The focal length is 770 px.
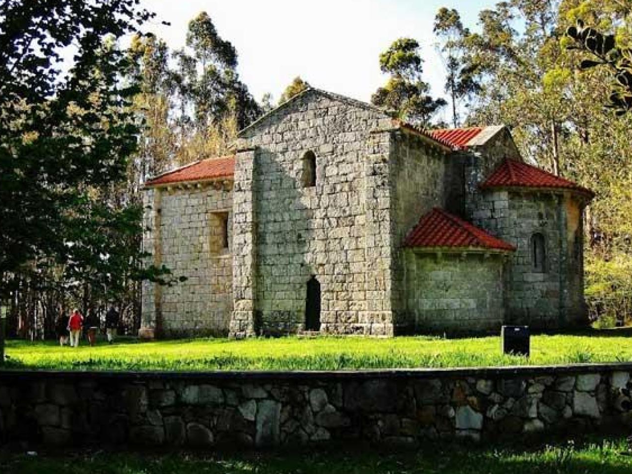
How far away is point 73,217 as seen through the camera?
793cm

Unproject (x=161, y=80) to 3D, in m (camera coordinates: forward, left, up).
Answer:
(47.77, 9.62, 9.74)

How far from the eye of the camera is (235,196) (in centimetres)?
2413

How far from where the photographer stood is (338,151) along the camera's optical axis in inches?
895

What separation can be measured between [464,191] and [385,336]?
624cm

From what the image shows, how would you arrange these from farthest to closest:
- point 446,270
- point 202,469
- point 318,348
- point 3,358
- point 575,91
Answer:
point 575,91 > point 446,270 > point 318,348 > point 3,358 > point 202,469

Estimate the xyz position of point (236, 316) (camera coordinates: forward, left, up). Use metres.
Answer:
(23.51, 2.43, -2.43)

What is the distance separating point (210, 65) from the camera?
4919 cm

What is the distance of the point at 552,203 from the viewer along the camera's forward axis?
23.9m

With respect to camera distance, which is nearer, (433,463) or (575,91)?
(433,463)

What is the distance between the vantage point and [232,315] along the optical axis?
77.5 ft

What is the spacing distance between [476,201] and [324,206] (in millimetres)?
4947

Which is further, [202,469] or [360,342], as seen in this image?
[360,342]

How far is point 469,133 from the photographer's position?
85.8 feet

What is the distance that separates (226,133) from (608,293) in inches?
864

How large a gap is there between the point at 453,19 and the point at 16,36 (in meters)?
45.5

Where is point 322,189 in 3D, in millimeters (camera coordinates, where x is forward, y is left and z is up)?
(22918, -182, 1403)

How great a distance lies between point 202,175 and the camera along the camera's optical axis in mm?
26130

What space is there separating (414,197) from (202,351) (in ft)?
29.4

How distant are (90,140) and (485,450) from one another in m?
5.16

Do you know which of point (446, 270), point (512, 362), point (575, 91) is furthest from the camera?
point (575, 91)

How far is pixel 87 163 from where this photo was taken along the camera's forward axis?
23.3ft
